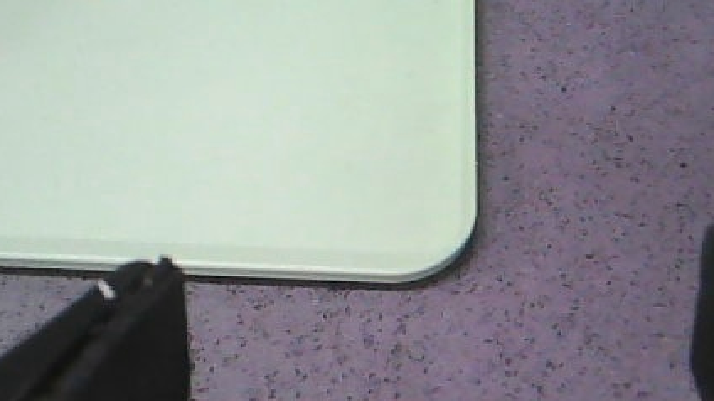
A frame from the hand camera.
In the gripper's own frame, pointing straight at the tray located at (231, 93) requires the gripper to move down.
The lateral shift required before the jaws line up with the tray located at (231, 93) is 9.7 centimeters to the left.
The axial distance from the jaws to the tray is 27.9 centimeters.
